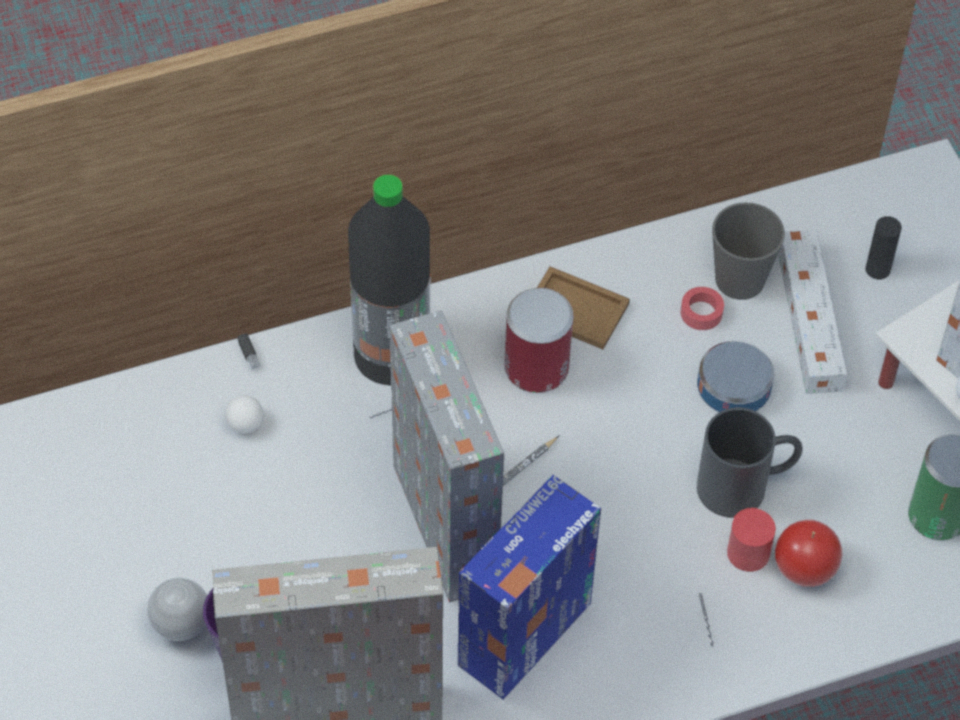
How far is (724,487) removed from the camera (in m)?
2.696

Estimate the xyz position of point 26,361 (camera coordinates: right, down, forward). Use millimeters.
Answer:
(-547, 2, 3013)

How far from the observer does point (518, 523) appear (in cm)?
250.1

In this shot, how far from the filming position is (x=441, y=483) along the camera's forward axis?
2520 mm

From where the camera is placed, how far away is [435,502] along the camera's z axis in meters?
2.584

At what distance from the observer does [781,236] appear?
2.847m

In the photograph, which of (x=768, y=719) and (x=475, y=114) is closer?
(x=475, y=114)

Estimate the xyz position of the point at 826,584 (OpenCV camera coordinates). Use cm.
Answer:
(37.5, 24.3, 269.9)

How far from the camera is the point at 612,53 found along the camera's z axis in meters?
2.928

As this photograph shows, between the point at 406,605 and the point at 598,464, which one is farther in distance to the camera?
the point at 598,464

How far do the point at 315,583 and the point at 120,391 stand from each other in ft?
1.822

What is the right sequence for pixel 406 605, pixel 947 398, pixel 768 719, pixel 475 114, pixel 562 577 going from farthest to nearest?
pixel 768 719 > pixel 475 114 > pixel 947 398 > pixel 562 577 > pixel 406 605

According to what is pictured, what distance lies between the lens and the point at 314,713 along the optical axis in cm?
253.1

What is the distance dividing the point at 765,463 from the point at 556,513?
0.926 ft

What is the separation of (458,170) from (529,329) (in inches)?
13.16

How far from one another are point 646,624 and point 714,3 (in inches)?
29.49

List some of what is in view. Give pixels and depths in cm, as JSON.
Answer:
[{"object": "cup", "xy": [745, 248], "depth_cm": 292.1}]

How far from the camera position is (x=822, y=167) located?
327.7 centimetres
